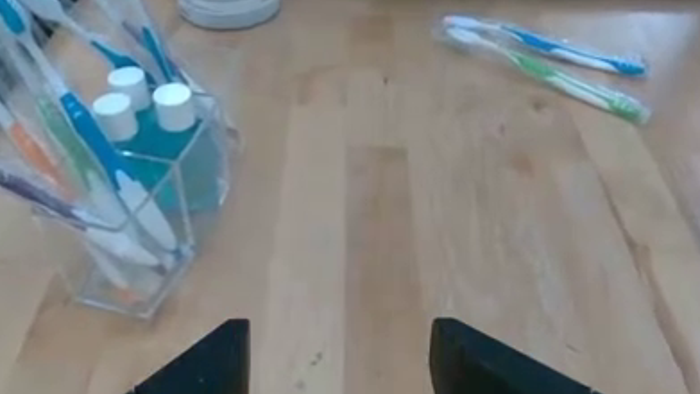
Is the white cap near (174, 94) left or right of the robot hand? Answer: Left
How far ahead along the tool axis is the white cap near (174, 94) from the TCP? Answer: 25.4 centimeters
